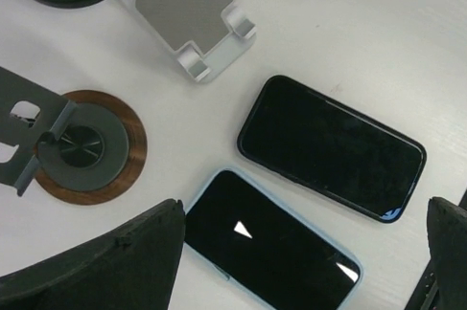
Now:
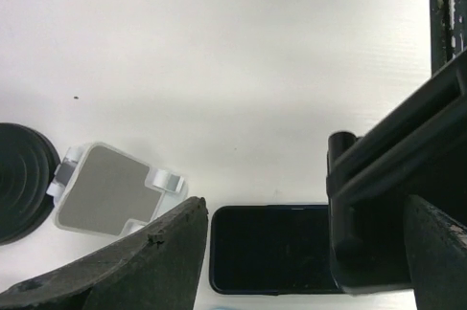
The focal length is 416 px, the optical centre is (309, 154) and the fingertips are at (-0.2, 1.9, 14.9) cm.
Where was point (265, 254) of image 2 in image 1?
[300, 140]
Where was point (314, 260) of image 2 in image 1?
[343, 166]
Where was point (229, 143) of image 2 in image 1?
[314, 17]
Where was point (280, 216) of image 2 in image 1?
[331, 111]
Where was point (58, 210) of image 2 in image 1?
out of view
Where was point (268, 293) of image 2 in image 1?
[286, 176]
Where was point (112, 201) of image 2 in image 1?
[186, 13]
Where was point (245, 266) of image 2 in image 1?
[276, 141]
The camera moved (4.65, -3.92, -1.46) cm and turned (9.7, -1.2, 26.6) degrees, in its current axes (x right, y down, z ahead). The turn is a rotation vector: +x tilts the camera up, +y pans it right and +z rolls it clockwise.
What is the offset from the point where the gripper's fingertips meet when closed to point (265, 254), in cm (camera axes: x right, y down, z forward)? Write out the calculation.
Same point in image 1: (300, 140)
Lens distortion: small
With the camera's turn undone = (300, 140) rotated by (-9.7, 1.2, -26.6) degrees = (319, 212)
Shift in x = 319 - 265 = 54 px
Pixels from centre = 319 - 309 = 10 px
Depth = (focal length · move right - pixels from centre · move ahead) / shift = (416 · 4.65 - 10 · (-1.46)) / 54 = (1934.4 - (-14.6)) / 54 = 1949 / 54 = 36.1 cm
Right of the camera = (x - centre x) · depth / focal length = (265 - 309) · 36.1 / 416 = -3.8 cm
Down from the camera = (y - centre y) · depth / focal length = (254 - 154) · 36.1 / 416 = 8.7 cm
From the fingertips = (right, down, depth) - fingertips = (-3.8, 8.7, 36.1) - (-0.2, 1.9, 14.9) = (-3.6, 6.8, 21.2) cm
Between the fingers? no
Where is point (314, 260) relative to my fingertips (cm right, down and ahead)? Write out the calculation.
Same point in image 1: (343, 166)
Lens distortion: small
With the camera's turn undone = (343, 166) rotated by (-9.7, 1.2, -26.6) degrees = (370, 216)
Shift in x = 370 - 314 = 56 px
Pixels from centre = 370 - 309 = 61 px
Depth = (focal length · move right - pixels from centre · move ahead) / shift = (416 · 4.65 - 61 · (-1.46)) / 56 = (1934.4 - (-89.06)) / 56 = 2023.46 / 56 = 36.1 cm
Right of the camera = (x - centre x) · depth / focal length = (314 - 309) · 36.1 / 416 = 0.4 cm
Down from the camera = (y - centre y) · depth / focal length = (260 - 154) · 36.1 / 416 = 9.2 cm
From the fingertips = (right, down, depth) - fingertips = (0.4, 9.2, 36.1) - (-0.2, 1.9, 14.9) = (0.6, 7.3, 21.2) cm
Between the fingers? no
